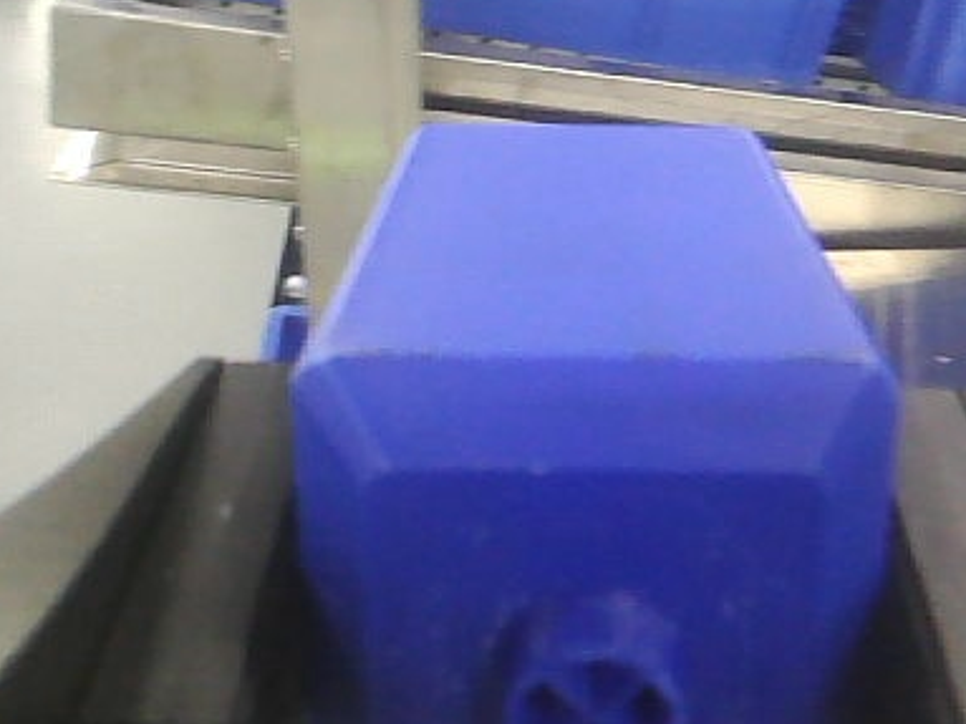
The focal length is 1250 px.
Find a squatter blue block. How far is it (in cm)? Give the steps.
Position in the image: (583, 399)
Edges: (296, 477), (893, 494)
Span in the image = √((893 - 296)² + (494 - 477)²) = 597 px
Real span ≈ 4.1 cm
Depth = focal length × real span / span in the image = 1250 × 4.1 / 597 = 8.6 cm
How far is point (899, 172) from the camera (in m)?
0.715
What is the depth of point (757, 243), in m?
0.099
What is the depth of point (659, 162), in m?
0.117
